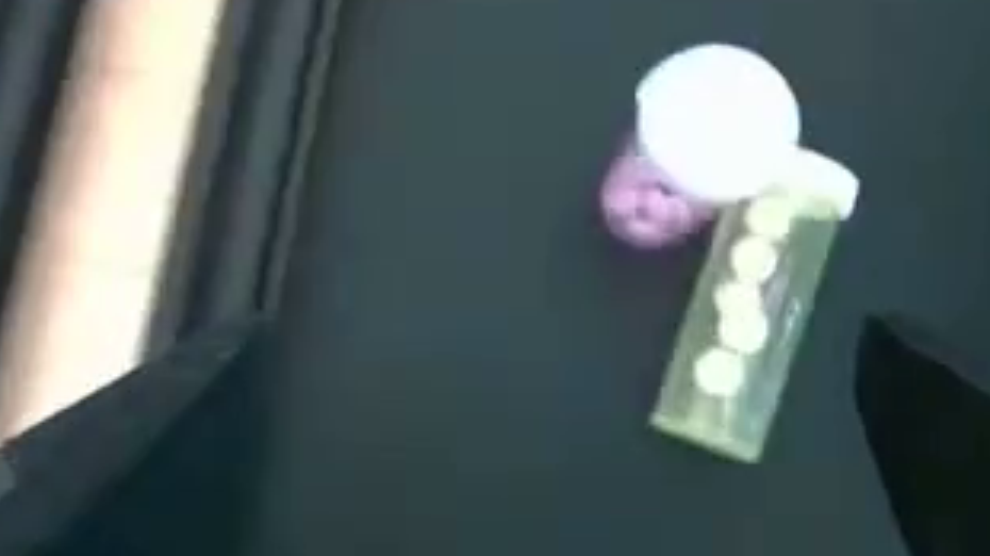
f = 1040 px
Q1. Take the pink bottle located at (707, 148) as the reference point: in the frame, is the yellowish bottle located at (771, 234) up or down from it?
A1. down

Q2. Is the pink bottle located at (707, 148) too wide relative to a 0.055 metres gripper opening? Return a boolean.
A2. false

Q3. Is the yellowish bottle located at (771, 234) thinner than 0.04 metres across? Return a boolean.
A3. true

